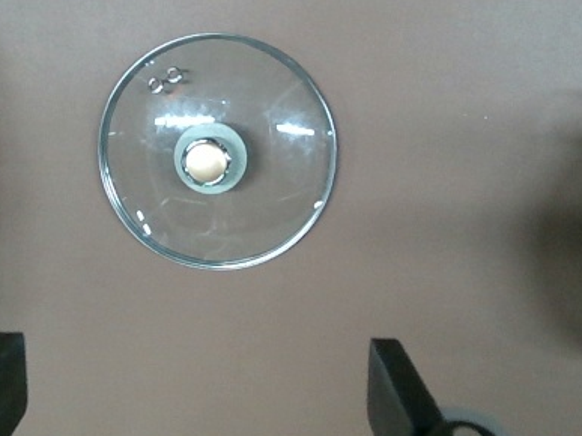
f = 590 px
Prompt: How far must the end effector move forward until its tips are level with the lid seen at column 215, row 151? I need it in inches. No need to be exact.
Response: Still 15 inches.

